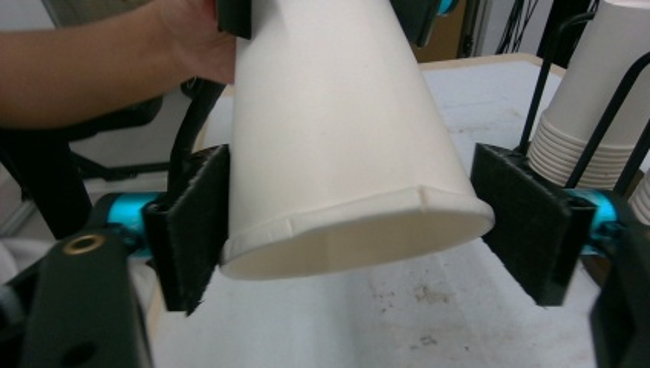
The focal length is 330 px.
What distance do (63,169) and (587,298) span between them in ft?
1.671

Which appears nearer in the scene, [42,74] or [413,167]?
[413,167]

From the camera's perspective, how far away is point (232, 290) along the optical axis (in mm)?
227

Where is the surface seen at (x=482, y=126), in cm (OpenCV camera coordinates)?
(18.0, -6.5, 37.9)

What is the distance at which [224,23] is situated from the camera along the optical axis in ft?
0.448

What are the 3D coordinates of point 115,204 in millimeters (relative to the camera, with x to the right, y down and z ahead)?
(-54, 5, 85)

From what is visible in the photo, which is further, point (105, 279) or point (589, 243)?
point (589, 243)

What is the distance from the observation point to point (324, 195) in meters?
0.074

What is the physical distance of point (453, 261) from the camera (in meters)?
0.233

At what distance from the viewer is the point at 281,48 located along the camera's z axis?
0.100 meters

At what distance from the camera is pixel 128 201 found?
8.6 centimetres

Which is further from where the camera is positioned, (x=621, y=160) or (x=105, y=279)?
(x=621, y=160)

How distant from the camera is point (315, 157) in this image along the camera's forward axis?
0.079 m

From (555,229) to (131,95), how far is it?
30.8 cm

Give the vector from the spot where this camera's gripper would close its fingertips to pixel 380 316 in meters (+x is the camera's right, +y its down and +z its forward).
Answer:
(0.026, 0.075, 0.092)

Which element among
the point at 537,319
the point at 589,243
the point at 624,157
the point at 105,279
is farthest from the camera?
the point at 624,157

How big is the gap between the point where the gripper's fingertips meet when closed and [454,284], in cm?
14.4

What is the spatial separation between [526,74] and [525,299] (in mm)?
413

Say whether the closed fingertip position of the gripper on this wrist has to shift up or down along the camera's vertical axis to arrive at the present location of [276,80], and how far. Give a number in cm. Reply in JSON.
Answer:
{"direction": "up", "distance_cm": 3.6}

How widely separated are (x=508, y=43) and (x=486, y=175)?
1.366 m

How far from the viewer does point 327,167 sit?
0.077 meters

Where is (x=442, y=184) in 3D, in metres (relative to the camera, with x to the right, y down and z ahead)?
(0.027, 0.000, 0.078)

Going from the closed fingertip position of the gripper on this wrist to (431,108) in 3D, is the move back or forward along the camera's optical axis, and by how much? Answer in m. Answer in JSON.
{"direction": "back", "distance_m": 0.019}

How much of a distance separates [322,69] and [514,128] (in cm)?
35.5

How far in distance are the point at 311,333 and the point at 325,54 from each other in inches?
6.47

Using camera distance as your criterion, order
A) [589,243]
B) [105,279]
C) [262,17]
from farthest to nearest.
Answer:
[262,17] > [589,243] > [105,279]

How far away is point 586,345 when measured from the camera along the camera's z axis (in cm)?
18.3
